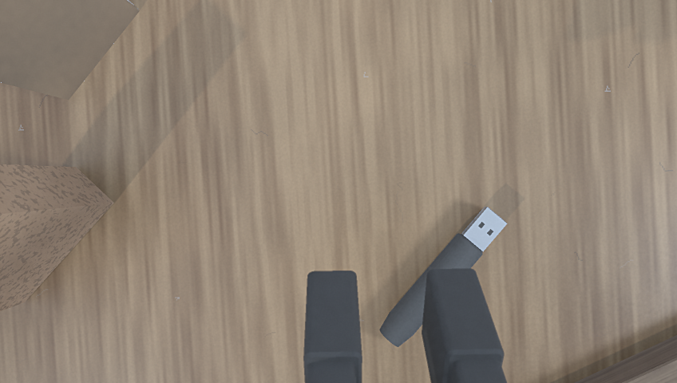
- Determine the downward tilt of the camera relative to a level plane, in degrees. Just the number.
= 87
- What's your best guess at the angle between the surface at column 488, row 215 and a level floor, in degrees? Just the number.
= 1
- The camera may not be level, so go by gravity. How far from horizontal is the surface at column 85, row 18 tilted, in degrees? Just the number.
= 90
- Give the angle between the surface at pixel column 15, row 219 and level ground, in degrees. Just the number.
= 90
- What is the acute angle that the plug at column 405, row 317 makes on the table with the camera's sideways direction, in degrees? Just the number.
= 50
